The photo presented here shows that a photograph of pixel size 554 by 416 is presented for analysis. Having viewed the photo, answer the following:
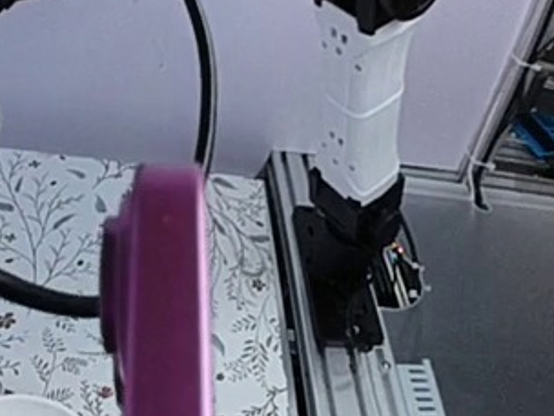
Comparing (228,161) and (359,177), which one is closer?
(359,177)

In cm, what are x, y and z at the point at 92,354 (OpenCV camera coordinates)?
(-15.8, 13.0, 51.5)

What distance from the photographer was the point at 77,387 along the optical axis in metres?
0.486

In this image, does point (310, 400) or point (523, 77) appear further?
point (523, 77)

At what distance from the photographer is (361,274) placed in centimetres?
62.7

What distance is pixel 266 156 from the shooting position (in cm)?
82.8

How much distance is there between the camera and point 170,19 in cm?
68.4

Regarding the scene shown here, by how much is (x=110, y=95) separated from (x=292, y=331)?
362 millimetres

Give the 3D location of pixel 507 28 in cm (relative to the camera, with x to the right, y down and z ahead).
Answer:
(30.0, -22.1, 74.0)

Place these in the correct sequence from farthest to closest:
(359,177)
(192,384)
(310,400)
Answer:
(310,400), (359,177), (192,384)

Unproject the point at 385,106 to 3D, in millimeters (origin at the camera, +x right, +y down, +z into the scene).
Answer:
(83, -75, 465)

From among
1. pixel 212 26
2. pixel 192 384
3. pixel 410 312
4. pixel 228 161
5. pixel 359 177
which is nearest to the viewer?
pixel 192 384

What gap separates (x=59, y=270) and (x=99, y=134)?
0.241 m

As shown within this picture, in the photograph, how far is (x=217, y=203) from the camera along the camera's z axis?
718mm

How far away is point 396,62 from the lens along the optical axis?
1.407 feet

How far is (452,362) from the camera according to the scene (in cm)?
61.1

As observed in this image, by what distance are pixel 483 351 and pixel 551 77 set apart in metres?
0.849

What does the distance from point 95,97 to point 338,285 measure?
36.8 centimetres

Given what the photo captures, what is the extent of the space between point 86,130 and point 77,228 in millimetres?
179

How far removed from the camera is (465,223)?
803mm

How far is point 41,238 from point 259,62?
0.332 m

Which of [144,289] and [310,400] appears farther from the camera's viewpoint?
[310,400]

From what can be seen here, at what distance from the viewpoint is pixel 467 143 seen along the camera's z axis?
2.786ft
